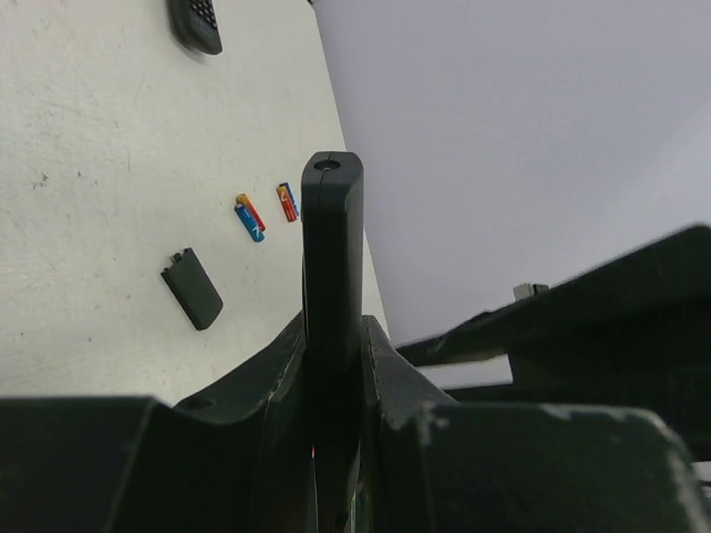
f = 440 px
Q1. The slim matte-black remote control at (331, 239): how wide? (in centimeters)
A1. 1.3

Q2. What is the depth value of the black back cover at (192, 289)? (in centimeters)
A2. 33.0

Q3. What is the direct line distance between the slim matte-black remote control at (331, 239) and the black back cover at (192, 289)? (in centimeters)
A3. 27.1

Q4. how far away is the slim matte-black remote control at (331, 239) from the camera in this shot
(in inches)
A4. 3.4

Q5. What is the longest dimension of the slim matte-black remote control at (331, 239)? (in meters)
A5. 0.050

